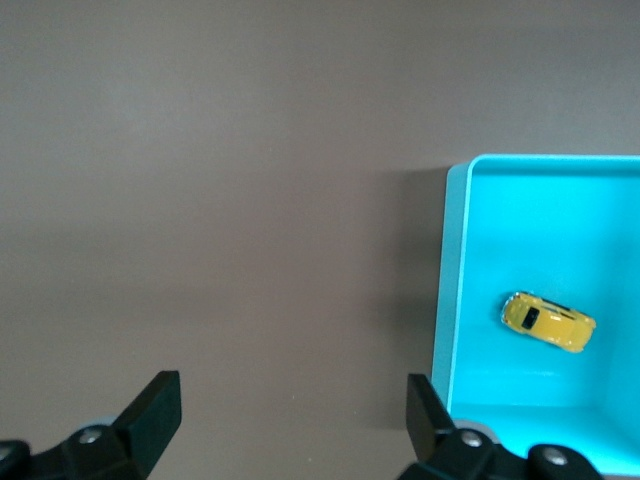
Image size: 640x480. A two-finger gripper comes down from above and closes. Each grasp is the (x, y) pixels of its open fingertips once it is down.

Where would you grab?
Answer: [[532, 341], [557, 294]]

